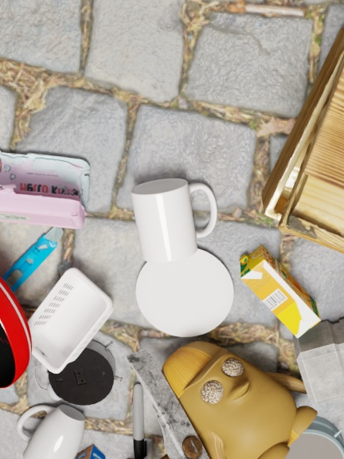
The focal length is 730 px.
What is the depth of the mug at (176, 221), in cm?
94.5
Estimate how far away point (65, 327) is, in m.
0.972
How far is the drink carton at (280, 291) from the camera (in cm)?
97.6
